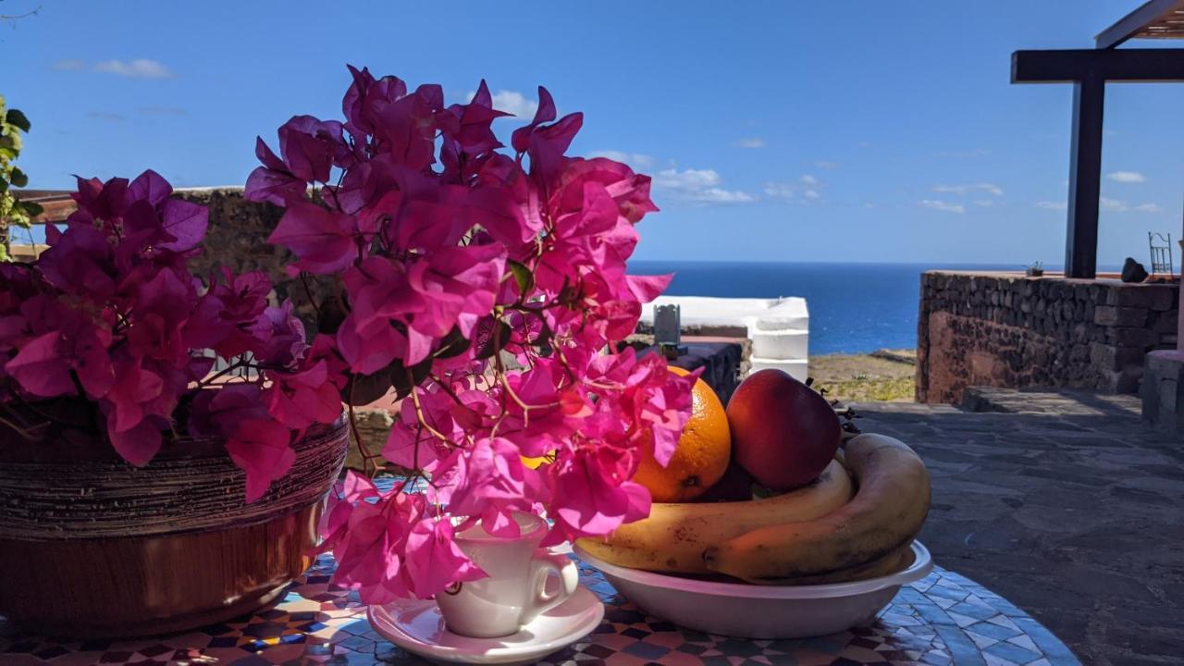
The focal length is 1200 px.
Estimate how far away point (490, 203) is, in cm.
49.5
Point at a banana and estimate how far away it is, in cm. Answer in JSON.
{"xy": [711, 525], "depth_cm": 69.7}
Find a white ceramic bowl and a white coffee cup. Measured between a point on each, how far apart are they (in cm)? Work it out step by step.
White ceramic bowl: at (760, 602), depth ≈ 64.9 cm
White coffee cup: at (506, 581), depth ≈ 62.6 cm
Difference across the image ≈ 13.7 cm
Depth difference = 64.9 - 62.6 = 2.3 cm
Distance = √(difference across the image² + depth difference²) = √(13.7² + 2.3²) = 13.9 cm
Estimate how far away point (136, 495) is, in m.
0.592
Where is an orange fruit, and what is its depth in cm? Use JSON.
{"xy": [692, 450], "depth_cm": 73.2}
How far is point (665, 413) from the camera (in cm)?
54.9
